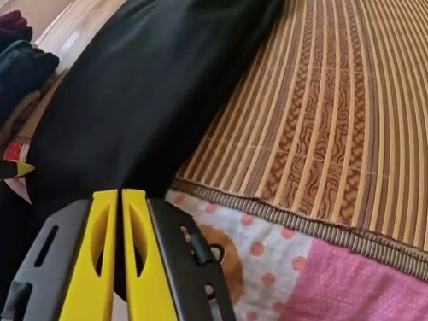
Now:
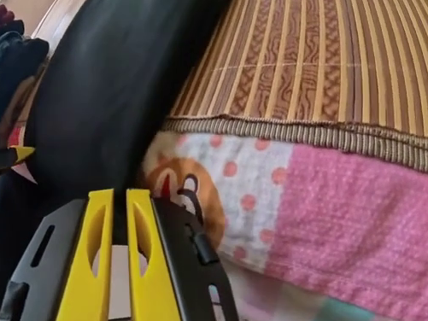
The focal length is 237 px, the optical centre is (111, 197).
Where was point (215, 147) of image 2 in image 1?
[245, 225]
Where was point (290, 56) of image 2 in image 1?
[319, 152]
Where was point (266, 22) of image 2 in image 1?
[300, 107]
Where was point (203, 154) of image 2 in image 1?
[233, 230]
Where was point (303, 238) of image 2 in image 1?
[308, 312]
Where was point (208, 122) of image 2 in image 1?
[241, 200]
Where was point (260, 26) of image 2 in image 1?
[294, 110]
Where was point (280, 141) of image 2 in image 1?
[303, 233]
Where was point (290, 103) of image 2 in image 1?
[315, 200]
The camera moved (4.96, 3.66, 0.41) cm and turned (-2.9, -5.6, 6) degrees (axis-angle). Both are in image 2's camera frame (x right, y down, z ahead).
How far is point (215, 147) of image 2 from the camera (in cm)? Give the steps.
Same point in image 1: (245, 225)
Lens distortion: too large to triangulate
Depth by eye ~ 15.4 cm
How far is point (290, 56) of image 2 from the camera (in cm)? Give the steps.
Same point in image 1: (319, 152)
Lens distortion: too large to triangulate
Depth by eye ~ 12.0 cm
